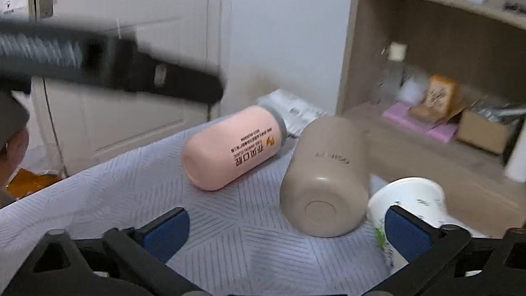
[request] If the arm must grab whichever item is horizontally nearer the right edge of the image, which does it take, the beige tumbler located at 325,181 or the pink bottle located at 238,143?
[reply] the beige tumbler
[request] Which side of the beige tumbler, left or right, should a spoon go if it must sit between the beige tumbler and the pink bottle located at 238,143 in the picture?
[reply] left
